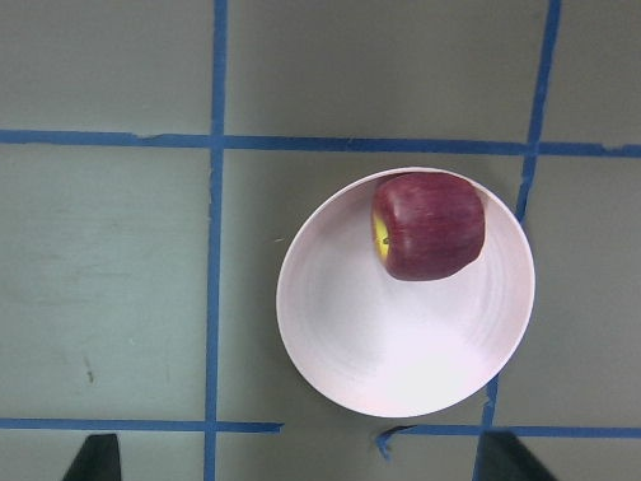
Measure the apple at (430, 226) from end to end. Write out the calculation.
Real span ≈ 7.4 cm
Opposite edges: (373, 226), (483, 226)
Span in pixels = 483 - 373 = 110 px
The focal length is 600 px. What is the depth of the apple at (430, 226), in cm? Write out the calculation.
Distance from the camera = focal length · real span / span in pixels = 600 · 7.4 / 110 = 40.4 cm
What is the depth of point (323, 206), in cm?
43.4
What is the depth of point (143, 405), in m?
0.507
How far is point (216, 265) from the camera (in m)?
0.474
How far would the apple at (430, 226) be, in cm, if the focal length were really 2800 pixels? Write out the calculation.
Distance from the camera = focal length · real span / span in pixels = 2800 · 7.4 / 110 = 188.4 cm
